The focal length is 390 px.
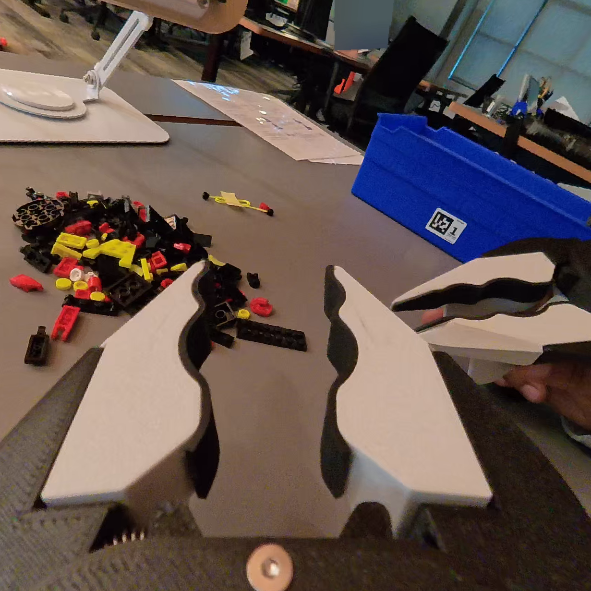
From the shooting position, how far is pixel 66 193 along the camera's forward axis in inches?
11.52

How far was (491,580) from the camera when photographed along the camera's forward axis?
50mm

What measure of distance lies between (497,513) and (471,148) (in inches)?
26.01

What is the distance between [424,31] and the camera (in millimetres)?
2285

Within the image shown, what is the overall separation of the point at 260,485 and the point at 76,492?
0.13m

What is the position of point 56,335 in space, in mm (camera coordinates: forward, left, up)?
(193, 124, -21)

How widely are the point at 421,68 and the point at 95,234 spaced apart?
269.6 cm

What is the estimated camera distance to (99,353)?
0.09 meters

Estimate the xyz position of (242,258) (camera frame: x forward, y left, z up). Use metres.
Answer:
(0.319, 0.045, 0.030)

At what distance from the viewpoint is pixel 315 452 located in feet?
0.66

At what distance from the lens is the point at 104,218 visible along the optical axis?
284 mm

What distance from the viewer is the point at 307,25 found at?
276.8 cm

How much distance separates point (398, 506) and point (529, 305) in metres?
0.22

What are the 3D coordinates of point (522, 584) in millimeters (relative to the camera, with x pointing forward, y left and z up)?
(53, -30, -39)

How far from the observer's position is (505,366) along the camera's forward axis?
0.23 meters

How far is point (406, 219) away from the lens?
51.5 centimetres
